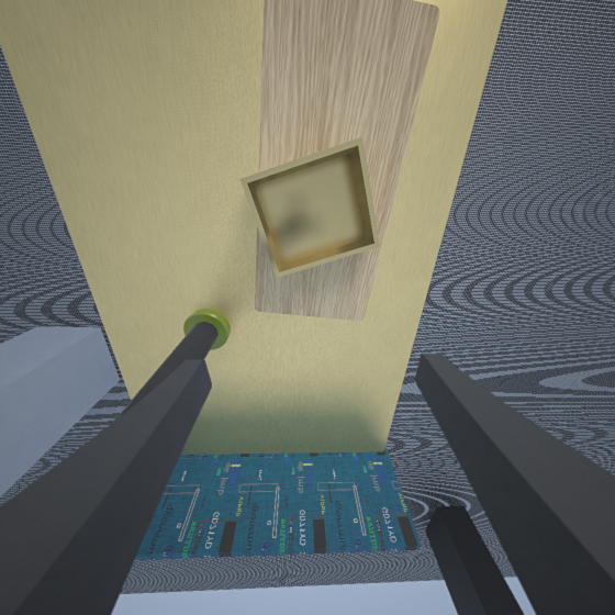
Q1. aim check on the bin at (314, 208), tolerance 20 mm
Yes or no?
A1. No

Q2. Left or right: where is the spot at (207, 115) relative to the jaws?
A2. Left

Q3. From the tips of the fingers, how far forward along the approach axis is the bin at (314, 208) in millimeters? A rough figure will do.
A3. 355 mm

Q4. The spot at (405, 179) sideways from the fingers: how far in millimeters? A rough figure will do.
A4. Right: 164 mm

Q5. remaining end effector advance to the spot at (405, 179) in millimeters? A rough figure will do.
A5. 366 mm

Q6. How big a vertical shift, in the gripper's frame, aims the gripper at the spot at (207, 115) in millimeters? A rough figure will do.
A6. Up: 173 mm

